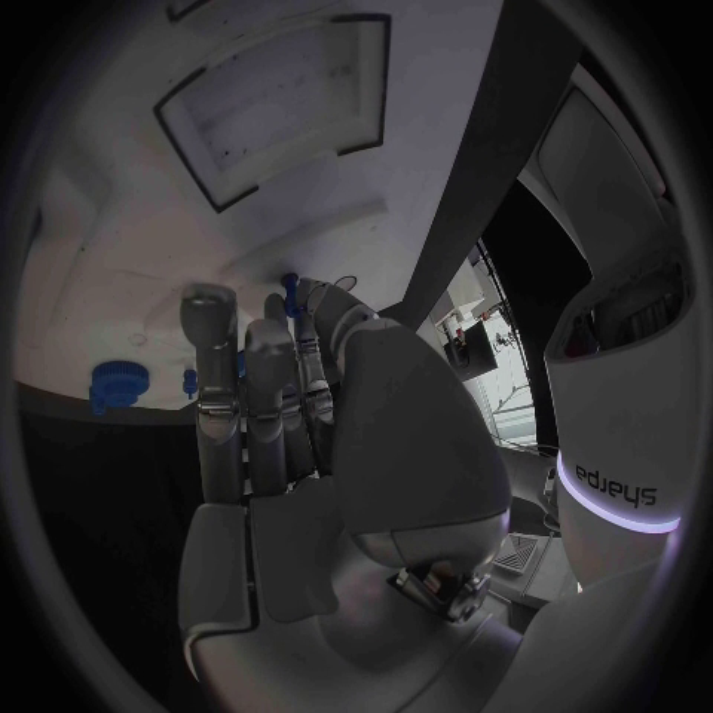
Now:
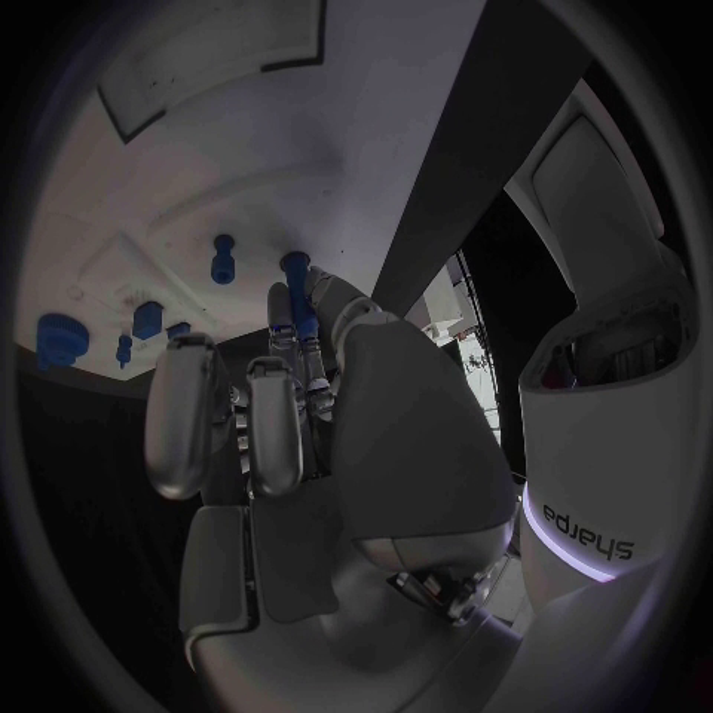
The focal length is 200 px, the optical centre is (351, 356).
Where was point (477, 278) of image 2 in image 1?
[495, 255]
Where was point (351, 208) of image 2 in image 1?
[390, 235]
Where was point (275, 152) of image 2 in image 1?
[332, 204]
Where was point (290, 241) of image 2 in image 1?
[341, 270]
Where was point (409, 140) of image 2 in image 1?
[434, 173]
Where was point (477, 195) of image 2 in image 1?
[491, 197]
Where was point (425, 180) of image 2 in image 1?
[448, 199]
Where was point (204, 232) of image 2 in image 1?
[270, 275]
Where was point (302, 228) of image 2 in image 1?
[352, 258]
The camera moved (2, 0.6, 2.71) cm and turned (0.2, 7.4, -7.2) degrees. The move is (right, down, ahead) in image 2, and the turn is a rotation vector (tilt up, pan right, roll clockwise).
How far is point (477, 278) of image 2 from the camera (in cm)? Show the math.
Same point in image 1: (495, 255)
Lens distortion: too large to triangulate
Depth by eye ~ 104.5 cm
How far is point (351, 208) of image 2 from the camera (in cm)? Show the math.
Same point in image 1: (390, 235)
Lens distortion: too large to triangulate
Depth by eye ~ 11.5 cm
